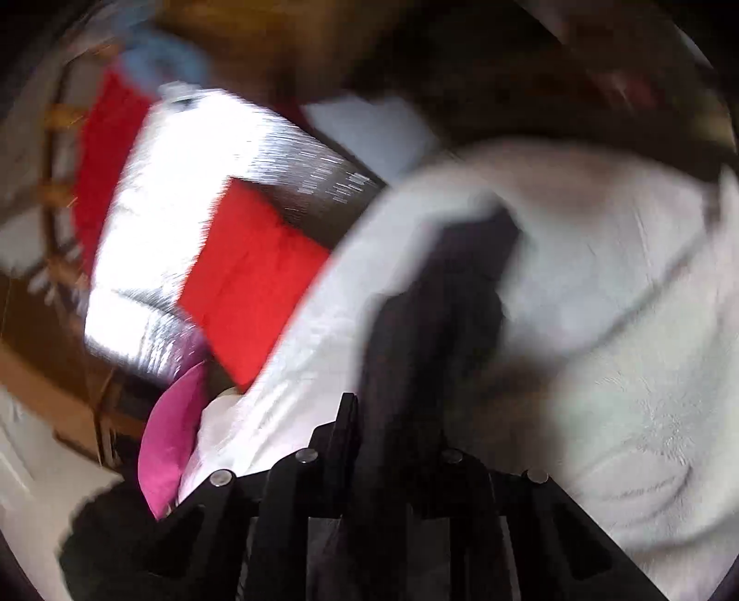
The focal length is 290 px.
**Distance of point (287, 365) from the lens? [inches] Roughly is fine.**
The depth is 17 in.

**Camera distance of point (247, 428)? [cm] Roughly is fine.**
46 cm from the camera.

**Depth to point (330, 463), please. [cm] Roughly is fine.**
8 cm from the camera.

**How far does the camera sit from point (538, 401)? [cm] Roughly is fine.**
Roughly 13 cm.

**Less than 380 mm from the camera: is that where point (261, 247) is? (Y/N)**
N

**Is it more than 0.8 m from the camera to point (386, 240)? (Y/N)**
N

